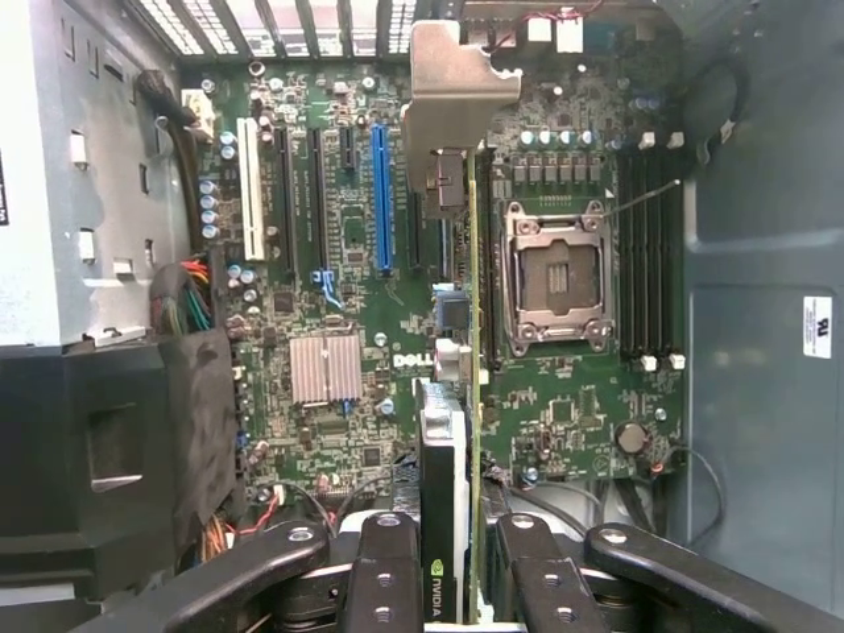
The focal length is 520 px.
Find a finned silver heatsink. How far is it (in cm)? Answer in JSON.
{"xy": [323, 361], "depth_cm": 33.7}
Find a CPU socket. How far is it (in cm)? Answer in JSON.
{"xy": [558, 264], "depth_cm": 34.9}
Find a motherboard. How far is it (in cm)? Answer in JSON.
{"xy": [347, 282], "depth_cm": 33.9}
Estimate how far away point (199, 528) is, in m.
0.258
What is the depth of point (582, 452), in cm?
36.4
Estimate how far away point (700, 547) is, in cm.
35.4
